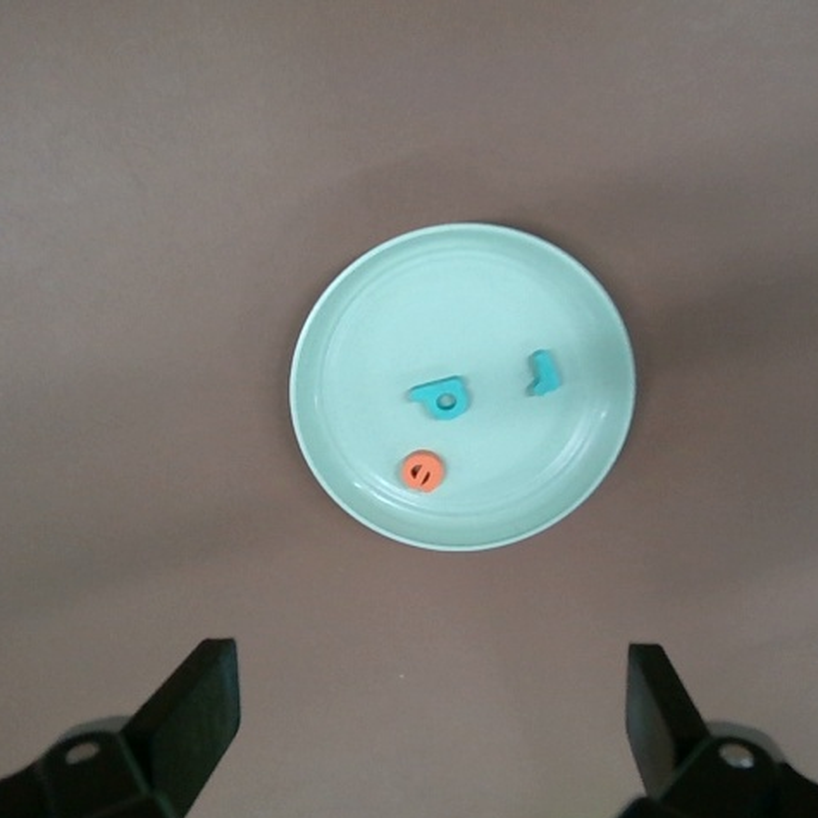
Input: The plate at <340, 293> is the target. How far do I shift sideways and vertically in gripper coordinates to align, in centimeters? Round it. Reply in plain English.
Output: You'd move 6 centimeters left and 10 centimeters up.
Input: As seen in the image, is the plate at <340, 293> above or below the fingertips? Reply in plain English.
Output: In the image, the plate at <340, 293> is above the fingertips.
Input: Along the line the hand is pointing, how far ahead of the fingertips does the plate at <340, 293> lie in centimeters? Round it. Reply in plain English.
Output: I'd say 21 centimeters.
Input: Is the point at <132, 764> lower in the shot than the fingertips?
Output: Yes.
